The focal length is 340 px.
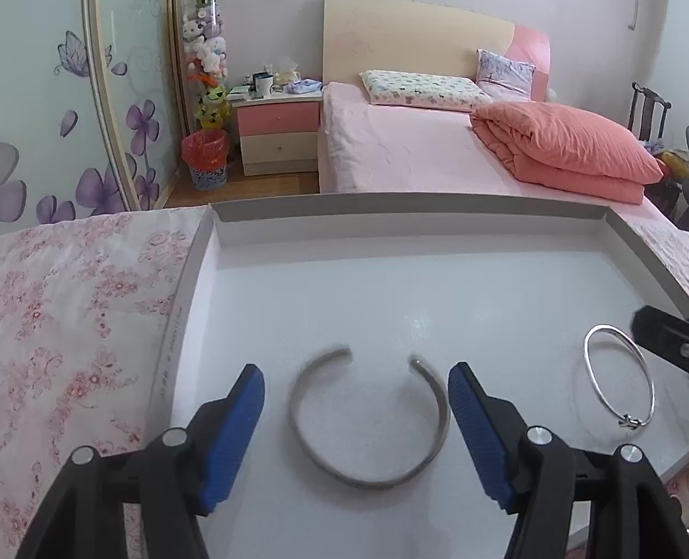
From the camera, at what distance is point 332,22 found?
1487 mm

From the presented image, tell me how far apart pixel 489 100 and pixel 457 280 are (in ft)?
5.505

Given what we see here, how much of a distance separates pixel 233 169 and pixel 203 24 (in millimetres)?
894

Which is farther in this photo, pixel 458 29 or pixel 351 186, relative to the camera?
pixel 458 29

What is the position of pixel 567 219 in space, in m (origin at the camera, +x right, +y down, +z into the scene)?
(0.181, -0.050, 0.232)

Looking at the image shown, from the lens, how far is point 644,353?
154 millimetres

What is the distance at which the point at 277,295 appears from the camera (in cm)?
18.8

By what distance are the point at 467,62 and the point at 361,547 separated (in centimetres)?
223.0

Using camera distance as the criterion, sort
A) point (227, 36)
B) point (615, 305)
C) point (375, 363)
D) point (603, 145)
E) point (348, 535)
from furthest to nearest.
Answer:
point (227, 36), point (603, 145), point (615, 305), point (375, 363), point (348, 535)

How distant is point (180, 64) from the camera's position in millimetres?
1514

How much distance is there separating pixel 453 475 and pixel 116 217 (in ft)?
1.021

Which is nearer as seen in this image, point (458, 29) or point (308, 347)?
point (308, 347)

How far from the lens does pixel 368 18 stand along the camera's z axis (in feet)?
4.867

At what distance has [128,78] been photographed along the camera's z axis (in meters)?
1.090

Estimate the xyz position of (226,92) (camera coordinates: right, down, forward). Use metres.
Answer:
(-0.666, -1.044, 1.622)

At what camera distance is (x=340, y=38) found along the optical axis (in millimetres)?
1549

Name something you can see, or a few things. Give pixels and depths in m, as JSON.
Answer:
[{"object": "white tray", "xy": [403, 213], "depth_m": 0.218}]

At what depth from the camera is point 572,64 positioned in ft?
5.465
